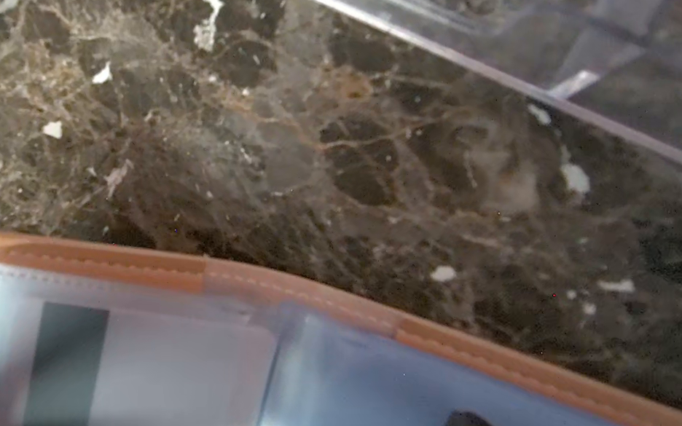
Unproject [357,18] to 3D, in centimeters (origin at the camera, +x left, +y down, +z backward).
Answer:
(-0.3, -3.9, -10.6)

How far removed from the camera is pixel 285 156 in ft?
0.37

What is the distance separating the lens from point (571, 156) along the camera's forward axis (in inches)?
4.24

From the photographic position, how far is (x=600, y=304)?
111 mm

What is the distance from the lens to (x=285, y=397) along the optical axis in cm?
10.7

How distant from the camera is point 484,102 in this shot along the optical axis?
107 millimetres

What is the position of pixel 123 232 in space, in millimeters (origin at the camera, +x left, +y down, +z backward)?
(56, 5, -118)

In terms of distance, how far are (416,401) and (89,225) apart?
85 mm

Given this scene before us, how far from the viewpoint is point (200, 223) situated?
0.381 ft

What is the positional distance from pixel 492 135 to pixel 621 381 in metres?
0.05

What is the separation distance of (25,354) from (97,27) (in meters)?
0.07

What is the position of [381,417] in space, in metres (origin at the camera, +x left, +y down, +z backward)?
(-0.006, 0.037, -0.107)

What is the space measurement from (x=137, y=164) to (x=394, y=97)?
63mm

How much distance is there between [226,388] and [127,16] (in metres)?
0.09

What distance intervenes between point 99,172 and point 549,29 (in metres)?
0.10

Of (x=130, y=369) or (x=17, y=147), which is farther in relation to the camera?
(x=17, y=147)

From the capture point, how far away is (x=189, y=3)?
10.8 centimetres

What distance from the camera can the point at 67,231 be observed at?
0.392 feet

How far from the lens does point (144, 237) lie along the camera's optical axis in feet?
0.39
